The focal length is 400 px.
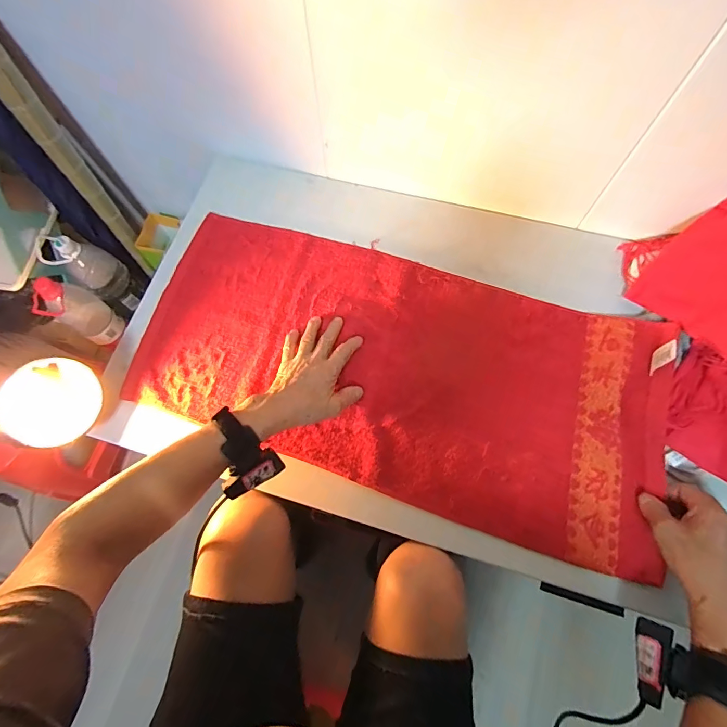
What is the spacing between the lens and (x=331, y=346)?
1.723ft

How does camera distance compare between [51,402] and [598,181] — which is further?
[598,181]

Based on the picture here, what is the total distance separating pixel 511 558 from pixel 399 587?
153 millimetres

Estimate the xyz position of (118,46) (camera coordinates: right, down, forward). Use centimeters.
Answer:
(-47.1, -61.0, 77.1)

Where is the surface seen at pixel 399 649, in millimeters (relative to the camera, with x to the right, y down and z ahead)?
(37, 293, 409)

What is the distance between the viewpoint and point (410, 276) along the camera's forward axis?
58.2cm

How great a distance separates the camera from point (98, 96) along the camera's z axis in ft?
2.557

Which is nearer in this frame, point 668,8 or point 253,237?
point 668,8

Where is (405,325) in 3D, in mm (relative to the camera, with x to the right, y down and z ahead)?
(58, -53, 561)

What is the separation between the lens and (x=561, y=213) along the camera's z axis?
605 mm

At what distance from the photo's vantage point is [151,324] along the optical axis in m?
0.563

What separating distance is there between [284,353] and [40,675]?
365 mm

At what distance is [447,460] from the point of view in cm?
50.0

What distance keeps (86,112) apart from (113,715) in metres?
1.142

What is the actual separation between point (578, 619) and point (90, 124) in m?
1.367

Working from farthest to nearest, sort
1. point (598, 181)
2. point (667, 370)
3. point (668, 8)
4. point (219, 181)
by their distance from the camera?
1. point (219, 181)
2. point (598, 181)
3. point (667, 370)
4. point (668, 8)

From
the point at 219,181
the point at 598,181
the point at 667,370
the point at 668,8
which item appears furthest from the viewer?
the point at 219,181

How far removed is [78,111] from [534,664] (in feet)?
4.551

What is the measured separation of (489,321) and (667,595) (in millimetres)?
366

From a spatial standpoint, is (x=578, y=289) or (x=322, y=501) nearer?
(x=322, y=501)

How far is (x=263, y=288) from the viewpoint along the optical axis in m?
0.580

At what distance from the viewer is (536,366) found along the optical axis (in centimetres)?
53.4

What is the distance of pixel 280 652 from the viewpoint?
504 mm
